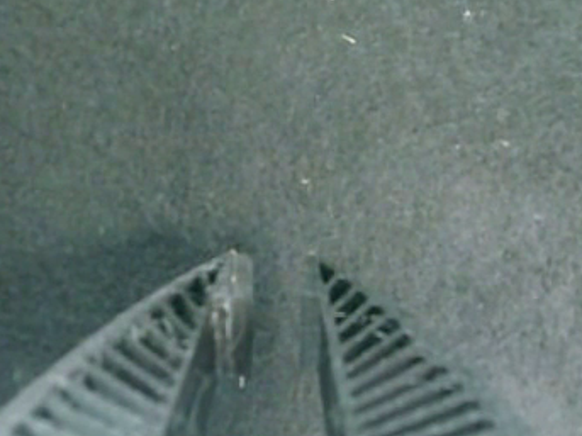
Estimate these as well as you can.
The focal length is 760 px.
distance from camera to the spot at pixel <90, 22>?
Its depth is about 15.9 centimetres.
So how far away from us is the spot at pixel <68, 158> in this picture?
Estimated at 15.4 centimetres.
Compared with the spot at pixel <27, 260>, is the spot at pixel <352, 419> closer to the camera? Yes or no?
yes
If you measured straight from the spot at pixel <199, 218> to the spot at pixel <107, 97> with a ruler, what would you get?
~3.2 centimetres
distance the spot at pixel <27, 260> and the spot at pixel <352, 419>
Looks like 8.2 centimetres.
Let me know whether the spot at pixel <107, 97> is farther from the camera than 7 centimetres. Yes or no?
yes
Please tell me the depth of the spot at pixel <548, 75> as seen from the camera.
15.5 centimetres or so.
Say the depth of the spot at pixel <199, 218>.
Estimated at 15.0 centimetres.
